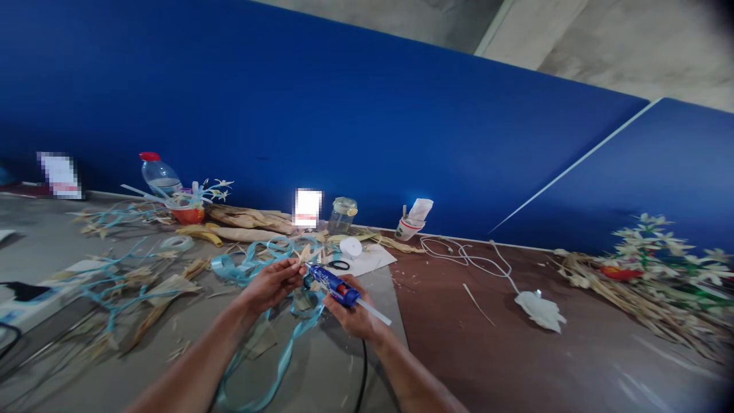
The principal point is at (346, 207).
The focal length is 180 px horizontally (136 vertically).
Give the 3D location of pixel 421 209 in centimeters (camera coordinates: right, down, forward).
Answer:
(21.7, 0.9, 52.8)

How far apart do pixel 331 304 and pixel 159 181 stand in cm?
56.3

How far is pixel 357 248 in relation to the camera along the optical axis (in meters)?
0.50

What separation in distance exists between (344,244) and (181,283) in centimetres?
34.4

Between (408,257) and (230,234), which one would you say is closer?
(230,234)

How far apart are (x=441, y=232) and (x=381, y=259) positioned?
0.975ft

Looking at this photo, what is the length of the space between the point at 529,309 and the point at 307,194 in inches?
26.26

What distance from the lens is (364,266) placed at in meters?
0.47

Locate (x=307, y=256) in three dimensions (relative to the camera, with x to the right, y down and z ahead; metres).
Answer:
(-0.074, 0.124, 0.345)

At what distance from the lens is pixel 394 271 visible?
0.48 metres

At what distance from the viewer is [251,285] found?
0.29m

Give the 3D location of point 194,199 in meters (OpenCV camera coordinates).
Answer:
(-0.370, -0.025, 0.446)

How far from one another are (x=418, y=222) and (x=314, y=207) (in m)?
0.32

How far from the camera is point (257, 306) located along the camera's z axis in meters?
0.28

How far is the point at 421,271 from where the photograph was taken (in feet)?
1.63

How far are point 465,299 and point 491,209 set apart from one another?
370mm

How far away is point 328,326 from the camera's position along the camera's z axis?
13.17 inches

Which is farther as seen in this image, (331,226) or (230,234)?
(331,226)

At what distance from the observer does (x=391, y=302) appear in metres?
0.40

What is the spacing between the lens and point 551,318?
42.0 cm
